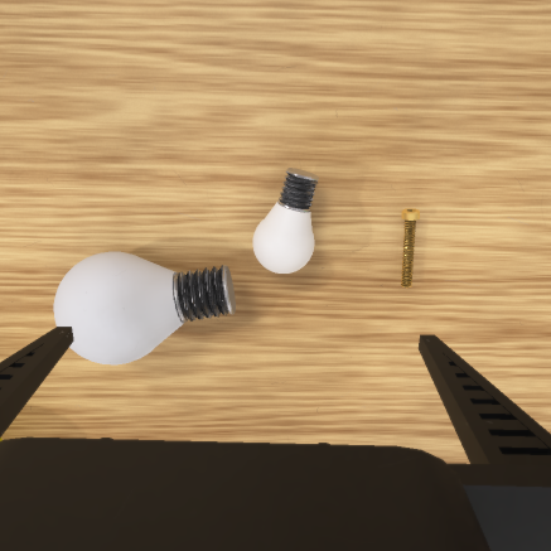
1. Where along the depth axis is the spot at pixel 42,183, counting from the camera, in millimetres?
Looks like 265 millimetres.
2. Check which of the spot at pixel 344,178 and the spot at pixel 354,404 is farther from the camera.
The spot at pixel 354,404 is farther.
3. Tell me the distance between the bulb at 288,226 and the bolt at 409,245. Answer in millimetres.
Estimated: 70 millimetres.
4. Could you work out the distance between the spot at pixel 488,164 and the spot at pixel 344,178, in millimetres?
Roughly 74 millimetres.
